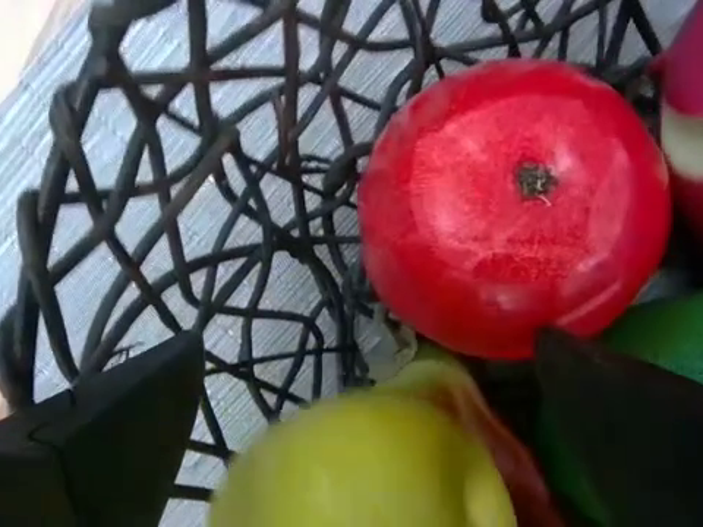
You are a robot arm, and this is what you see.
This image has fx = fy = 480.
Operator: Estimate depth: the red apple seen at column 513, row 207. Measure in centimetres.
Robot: around 10.5 centimetres
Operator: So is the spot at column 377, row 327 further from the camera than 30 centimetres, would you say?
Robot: no
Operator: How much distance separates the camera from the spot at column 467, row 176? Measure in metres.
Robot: around 0.107 metres
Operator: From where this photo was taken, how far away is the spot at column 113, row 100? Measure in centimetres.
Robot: around 19.5 centimetres
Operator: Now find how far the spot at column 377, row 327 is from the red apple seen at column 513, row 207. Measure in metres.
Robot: around 0.081 metres
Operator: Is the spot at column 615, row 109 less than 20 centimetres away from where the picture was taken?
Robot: yes
